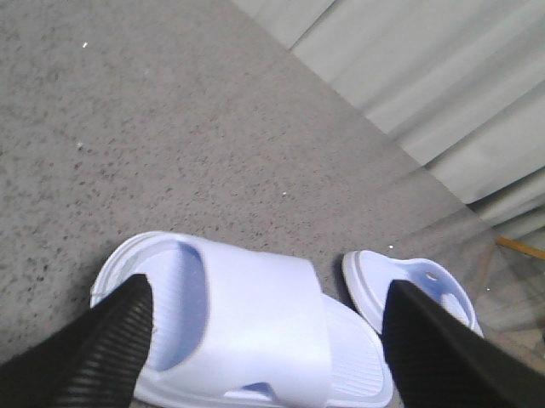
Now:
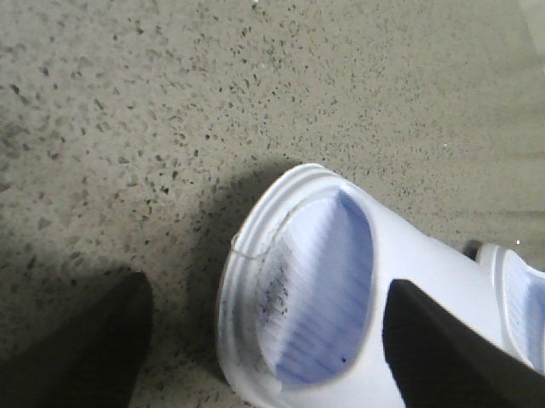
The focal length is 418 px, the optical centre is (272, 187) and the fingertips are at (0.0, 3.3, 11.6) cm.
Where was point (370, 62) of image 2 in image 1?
[193, 156]
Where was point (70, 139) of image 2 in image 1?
out of view
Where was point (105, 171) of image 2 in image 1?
out of view
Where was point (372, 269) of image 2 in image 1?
[206, 280]
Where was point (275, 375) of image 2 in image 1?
[153, 367]
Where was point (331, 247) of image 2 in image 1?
[190, 284]
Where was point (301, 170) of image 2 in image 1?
[138, 237]
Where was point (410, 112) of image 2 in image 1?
[242, 179]
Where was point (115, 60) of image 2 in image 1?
out of view
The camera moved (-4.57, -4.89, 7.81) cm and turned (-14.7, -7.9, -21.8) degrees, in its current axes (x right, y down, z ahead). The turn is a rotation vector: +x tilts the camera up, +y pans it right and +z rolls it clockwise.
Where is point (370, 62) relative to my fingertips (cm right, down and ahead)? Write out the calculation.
Same point in image 1: (193, 156)
Lens distortion: small
With the camera's turn undone = (193, 156) rotated by (14.7, 7.9, 21.8) degrees = (286, 29)
Shift in x = 286 - 370 = -84 px
Pixels from centre = 286 - 272 = 14 px
Depth = (focal length * move right - pixels from centre * move ahead) / shift = (418 * (-4.57) - 14 * 7.81) / (-84) = (-1910.26 - 109.34) / (-84) = -2019.6 / (-84) = 24.0 cm
Right of the camera = (x - centre x) * depth / focal length = (370 - 272) * 24.0 / 418 = 5.6 cm
Down from the camera = (y - centre y) * depth / focal length = (62 - 187) * 24.0 / 418 = -7.2 cm
From the fingertips = (right, down, depth) - fingertips = (5.6, -7.2, 24.0) - (0.0, 3.3, 11.6) = (5.6, -10.5, 12.4) cm
Between the fingers? no
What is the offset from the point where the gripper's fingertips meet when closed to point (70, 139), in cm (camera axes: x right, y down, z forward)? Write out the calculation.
Same point in image 1: out of view, so can't triangulate
Depth by eye ≈ 11.8 cm
Right of the camera = (x - centre x) * depth / focal length = (70 - 272) * 11.8 / 418 = -5.7 cm
Down from the camera = (y - centre y) * depth / focal length = (139 - 187) * 11.8 / 418 = -1.4 cm
From the fingertips = (right, down, depth) - fingertips = (-5.7, -1.4, 11.8) - (0.0, 3.3, 11.6) = (-5.7, -4.7, 0.2) cm
Between the fingers? no
